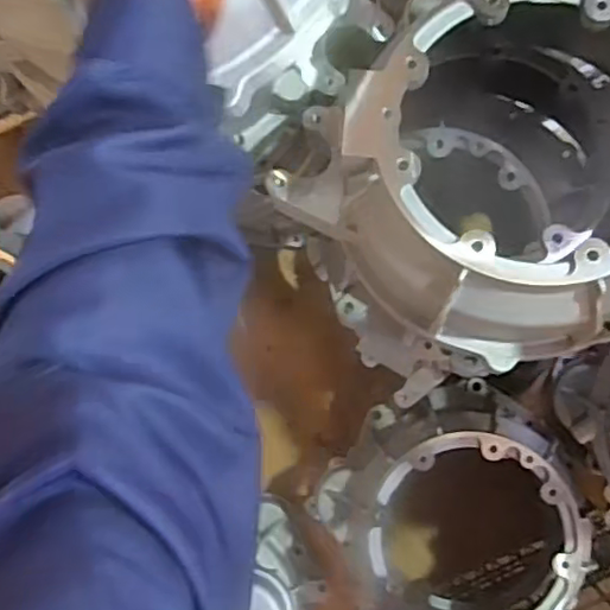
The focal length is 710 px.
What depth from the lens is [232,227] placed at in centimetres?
32.6

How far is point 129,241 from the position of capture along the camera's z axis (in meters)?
0.29

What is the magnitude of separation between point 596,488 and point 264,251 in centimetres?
56.2

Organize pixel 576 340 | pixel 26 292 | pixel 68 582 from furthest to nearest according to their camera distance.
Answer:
pixel 576 340 → pixel 26 292 → pixel 68 582

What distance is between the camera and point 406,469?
0.83 metres

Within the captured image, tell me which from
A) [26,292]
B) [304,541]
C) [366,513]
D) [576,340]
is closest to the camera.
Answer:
[26,292]

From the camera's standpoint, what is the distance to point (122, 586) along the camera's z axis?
21.6 cm

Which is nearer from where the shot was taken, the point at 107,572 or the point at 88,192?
the point at 107,572

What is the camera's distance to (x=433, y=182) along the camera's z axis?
1.06 m

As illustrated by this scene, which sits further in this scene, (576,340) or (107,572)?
(576,340)

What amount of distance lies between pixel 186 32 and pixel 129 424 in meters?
0.19

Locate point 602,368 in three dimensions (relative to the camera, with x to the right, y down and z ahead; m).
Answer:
(0.346, 0.074, 0.813)

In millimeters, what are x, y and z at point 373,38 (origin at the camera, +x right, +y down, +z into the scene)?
(61, -236, 639)

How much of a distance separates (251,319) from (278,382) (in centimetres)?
10.3

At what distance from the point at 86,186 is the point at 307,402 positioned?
0.81 metres

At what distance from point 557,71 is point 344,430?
588 millimetres

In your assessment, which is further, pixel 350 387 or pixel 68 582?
pixel 350 387

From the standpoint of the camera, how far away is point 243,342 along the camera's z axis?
1062mm

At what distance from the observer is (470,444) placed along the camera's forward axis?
0.82 meters

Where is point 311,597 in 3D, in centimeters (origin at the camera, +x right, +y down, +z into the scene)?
(0.9, 41.9, 100.2)

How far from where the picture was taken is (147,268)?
0.29m

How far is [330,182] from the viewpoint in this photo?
2.031 feet

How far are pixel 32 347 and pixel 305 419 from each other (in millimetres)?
807
